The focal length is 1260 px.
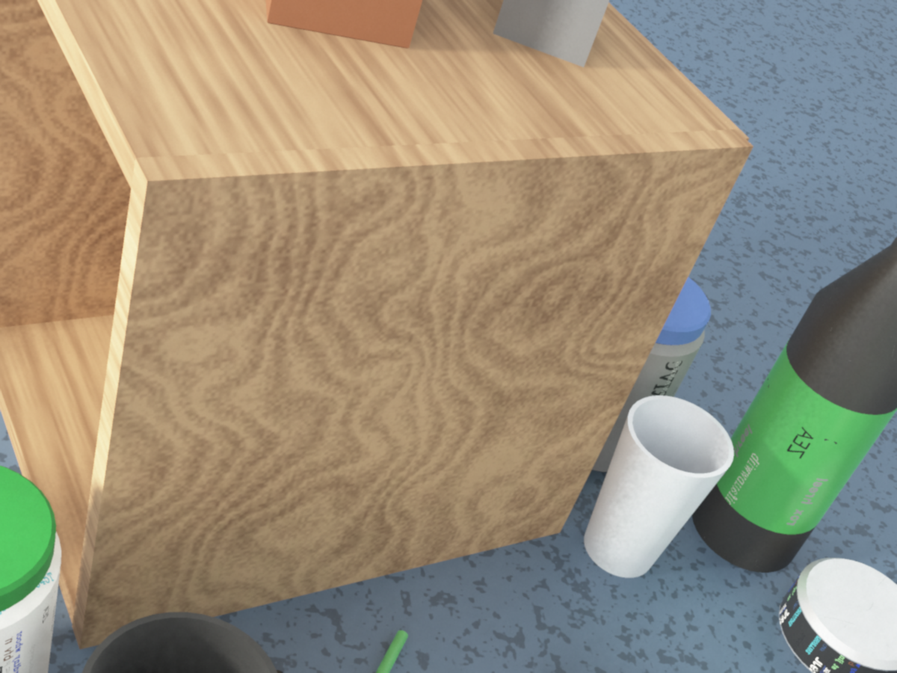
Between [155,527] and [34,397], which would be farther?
[34,397]

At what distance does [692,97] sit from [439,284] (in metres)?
0.175

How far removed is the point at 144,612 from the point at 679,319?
1.199ft

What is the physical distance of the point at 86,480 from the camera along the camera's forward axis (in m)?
0.722

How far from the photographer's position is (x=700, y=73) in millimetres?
1399

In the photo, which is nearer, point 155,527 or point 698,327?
point 155,527

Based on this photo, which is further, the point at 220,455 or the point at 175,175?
the point at 220,455

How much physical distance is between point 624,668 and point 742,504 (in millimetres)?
138

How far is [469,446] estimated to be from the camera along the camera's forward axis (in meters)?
0.696

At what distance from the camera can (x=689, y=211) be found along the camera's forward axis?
640mm

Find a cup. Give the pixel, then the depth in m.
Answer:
(652,487), 0.739 m

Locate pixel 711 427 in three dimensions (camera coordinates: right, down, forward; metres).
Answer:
(0.161, 0.056, 0.771)

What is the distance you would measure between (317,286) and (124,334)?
8.5 cm

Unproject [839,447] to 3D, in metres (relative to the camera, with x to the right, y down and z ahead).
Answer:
(0.236, 0.067, 0.760)

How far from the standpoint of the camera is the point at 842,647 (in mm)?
759

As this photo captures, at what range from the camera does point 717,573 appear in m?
0.825

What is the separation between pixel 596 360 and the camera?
69.5 centimetres

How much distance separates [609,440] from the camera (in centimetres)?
83.9
